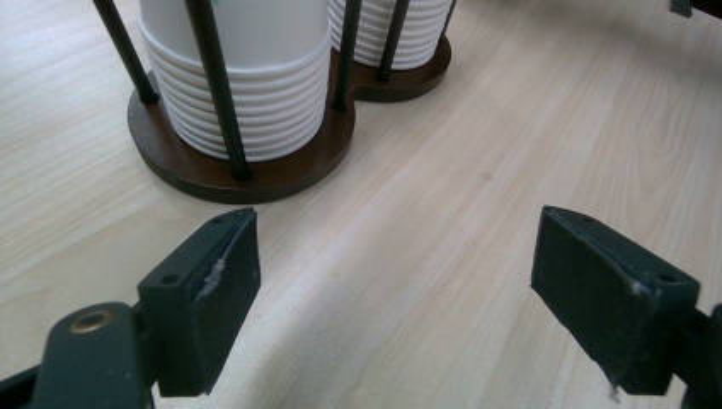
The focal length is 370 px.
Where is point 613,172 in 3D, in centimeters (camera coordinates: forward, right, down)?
(21.8, 15.2, -1.8)

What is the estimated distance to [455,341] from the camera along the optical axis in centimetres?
14.3

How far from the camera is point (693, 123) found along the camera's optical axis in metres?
0.267

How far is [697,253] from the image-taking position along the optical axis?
19.1cm

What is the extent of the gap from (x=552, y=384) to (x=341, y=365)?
0.081 metres

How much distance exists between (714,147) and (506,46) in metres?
0.158

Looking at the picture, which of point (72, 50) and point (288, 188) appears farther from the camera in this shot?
point (72, 50)

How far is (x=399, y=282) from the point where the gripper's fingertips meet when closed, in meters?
0.049

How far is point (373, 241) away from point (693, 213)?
191 mm

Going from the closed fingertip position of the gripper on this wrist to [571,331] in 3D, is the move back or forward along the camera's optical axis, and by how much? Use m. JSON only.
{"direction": "back", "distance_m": 0.032}

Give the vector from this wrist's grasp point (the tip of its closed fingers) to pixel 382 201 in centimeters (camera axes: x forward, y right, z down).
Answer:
(6.3, 0.0, -0.8)

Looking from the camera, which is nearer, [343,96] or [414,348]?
[414,348]

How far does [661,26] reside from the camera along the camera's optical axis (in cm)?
36.5

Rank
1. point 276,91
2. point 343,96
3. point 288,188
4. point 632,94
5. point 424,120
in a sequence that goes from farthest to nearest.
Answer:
point 632,94, point 424,120, point 343,96, point 288,188, point 276,91

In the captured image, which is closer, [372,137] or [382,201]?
[382,201]

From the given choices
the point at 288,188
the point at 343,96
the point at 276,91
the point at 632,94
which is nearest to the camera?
the point at 276,91

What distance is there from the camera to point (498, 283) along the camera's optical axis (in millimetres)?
161

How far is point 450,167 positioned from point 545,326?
8.8 cm

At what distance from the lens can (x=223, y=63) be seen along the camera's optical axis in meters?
0.112

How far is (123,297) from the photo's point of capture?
0.432 ft

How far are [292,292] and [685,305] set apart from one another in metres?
0.116

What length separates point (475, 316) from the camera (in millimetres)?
150

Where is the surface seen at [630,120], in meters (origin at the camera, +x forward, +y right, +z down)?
(0.254, 0.189, -0.058)

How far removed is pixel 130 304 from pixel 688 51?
474 millimetres

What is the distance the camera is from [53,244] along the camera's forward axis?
0.138 m

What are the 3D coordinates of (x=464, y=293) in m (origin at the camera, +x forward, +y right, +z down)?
(0.155, 0.044, 0.038)

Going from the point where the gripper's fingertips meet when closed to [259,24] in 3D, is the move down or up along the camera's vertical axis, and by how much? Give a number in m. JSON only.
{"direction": "up", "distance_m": 0.063}
